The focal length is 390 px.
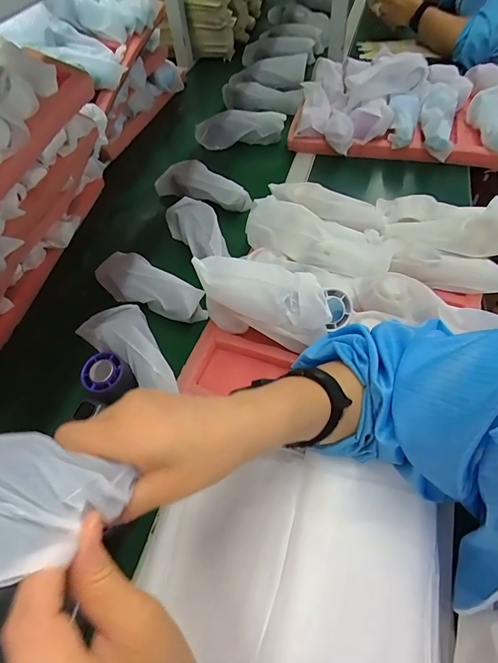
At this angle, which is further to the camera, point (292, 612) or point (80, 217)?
point (80, 217)

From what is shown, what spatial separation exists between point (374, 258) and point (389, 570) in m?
0.355

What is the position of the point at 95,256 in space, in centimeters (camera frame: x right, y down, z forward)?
(-28.7, -14.1, 72.5)

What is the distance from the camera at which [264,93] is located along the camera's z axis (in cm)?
90.1

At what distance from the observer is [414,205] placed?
587 mm

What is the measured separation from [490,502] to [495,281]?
0.335 m

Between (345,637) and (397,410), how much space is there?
0.186 m

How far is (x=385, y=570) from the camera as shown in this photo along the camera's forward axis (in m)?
0.336

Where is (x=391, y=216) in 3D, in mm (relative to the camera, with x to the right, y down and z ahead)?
(217, -176, 589)

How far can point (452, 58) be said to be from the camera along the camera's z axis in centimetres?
109.4

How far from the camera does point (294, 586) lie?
0.333 meters

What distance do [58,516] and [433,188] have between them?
2.861 ft

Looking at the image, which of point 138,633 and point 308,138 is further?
point 308,138

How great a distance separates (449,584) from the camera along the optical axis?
347 mm

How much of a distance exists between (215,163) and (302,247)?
522mm

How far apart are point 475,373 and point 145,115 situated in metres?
0.917

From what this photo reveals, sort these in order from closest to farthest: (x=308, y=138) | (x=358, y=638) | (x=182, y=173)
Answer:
(x=358, y=638)
(x=182, y=173)
(x=308, y=138)

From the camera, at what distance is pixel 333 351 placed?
383 mm

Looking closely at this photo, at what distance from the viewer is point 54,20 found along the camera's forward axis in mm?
741

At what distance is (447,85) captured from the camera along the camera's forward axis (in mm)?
843

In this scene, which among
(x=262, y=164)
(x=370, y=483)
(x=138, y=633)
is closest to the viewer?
(x=138, y=633)

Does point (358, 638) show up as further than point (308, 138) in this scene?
No

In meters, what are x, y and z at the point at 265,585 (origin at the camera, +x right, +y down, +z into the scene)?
(0.014, 0.219, 0.333)
